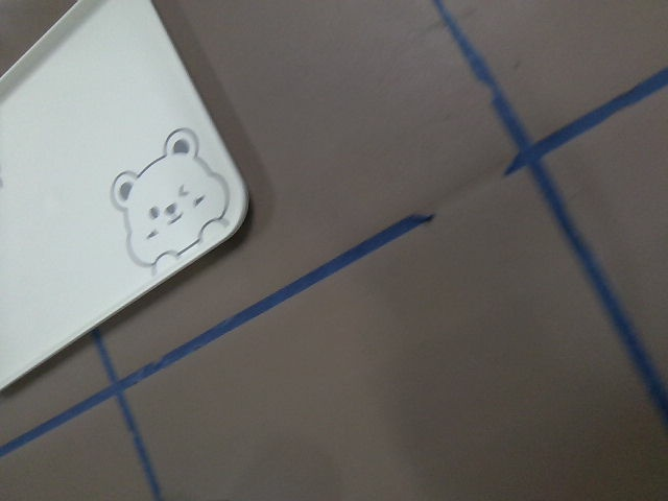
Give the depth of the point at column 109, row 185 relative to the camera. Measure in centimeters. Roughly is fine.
44 cm
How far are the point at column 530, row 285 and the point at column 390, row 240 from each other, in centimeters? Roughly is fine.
10 cm
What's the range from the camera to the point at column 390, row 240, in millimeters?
354 mm
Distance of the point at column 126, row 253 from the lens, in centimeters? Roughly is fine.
43 cm
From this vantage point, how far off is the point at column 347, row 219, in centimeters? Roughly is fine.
37 cm
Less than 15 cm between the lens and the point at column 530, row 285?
No
